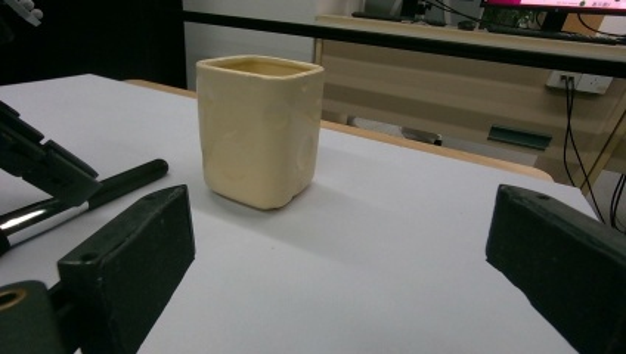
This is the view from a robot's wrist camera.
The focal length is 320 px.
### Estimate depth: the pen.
26.3 centimeters

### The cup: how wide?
9.5 centimeters

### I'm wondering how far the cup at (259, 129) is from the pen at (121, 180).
13.2 centimeters

